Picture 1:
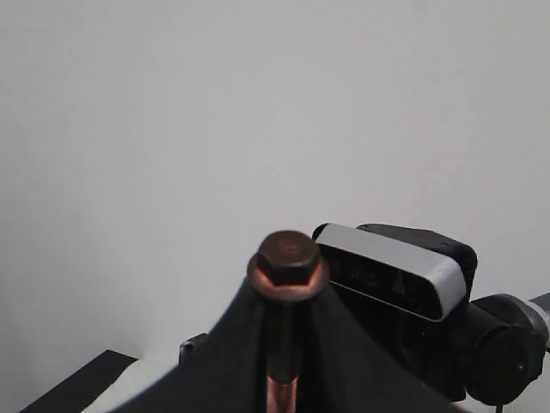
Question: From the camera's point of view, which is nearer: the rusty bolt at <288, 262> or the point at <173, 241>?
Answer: The rusty bolt at <288, 262>

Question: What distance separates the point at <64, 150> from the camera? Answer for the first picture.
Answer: 621 millimetres

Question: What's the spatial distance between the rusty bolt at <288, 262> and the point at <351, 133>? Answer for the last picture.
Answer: 447 millimetres

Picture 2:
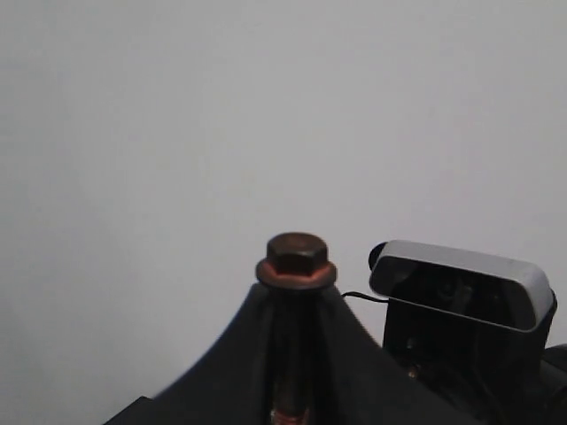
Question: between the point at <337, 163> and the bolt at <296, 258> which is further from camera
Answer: The point at <337, 163>

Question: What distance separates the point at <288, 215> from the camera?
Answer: 570 millimetres

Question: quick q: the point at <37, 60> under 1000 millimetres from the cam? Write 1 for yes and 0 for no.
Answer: 1

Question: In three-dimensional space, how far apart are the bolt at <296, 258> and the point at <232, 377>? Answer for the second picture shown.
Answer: 36 millimetres

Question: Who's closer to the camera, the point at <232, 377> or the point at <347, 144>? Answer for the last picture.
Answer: The point at <232, 377>

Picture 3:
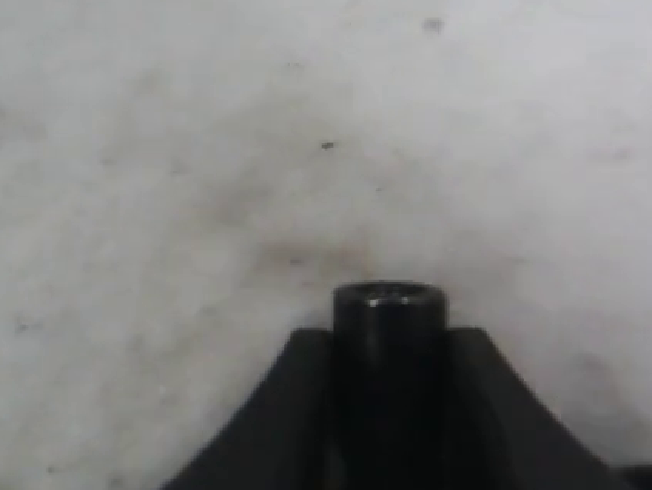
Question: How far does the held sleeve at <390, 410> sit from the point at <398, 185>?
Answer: 46 millimetres

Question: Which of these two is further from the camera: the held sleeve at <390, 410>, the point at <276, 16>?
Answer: The point at <276, 16>

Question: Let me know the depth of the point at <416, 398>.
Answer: 108 millimetres

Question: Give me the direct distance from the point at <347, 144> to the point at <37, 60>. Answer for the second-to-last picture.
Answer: 432 millimetres

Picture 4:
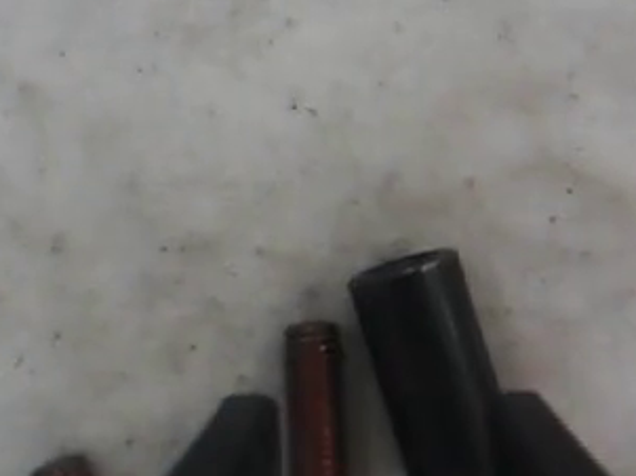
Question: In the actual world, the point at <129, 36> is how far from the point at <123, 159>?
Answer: 19 millimetres

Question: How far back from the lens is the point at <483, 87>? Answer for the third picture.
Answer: 136 millimetres

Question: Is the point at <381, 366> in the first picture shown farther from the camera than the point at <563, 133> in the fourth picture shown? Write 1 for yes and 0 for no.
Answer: 0

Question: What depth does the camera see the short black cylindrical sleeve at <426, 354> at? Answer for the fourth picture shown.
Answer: 146 millimetres

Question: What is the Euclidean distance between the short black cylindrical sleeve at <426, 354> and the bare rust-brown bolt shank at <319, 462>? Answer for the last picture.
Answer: 23 millimetres

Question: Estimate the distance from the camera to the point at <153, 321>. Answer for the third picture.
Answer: 144 millimetres

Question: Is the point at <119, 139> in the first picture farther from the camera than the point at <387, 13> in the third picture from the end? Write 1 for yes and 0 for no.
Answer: 1

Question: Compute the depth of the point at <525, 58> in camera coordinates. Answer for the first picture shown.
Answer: 465 millimetres

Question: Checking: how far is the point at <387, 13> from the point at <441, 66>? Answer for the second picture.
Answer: 84 millimetres

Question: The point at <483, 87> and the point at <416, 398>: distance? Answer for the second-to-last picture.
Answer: 60 millimetres

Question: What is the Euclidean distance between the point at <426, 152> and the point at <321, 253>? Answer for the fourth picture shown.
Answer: 23 millimetres

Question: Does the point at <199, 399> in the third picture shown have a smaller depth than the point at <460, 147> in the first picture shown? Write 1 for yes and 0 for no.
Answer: 1

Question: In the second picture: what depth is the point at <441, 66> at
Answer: 487 millimetres

